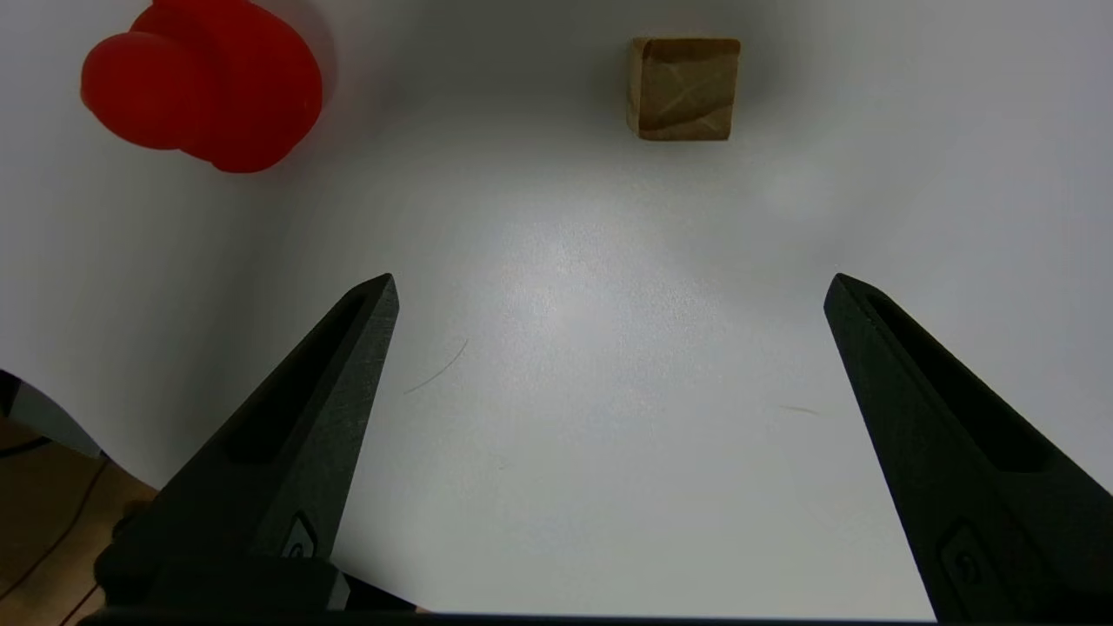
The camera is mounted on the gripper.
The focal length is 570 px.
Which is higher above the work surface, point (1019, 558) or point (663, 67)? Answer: Point (1019, 558).
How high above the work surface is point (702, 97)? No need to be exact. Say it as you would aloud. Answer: One inch.
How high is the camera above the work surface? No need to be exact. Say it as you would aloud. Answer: Seven inches.
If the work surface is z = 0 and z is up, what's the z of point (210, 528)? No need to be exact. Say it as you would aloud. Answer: Five inches.
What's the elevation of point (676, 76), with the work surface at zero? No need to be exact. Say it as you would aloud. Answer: One inch.
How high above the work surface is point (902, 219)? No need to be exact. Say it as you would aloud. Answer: Zero inches.
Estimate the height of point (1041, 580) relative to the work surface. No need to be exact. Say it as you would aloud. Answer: Six inches.
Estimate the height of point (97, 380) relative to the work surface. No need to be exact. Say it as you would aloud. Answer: Zero inches.
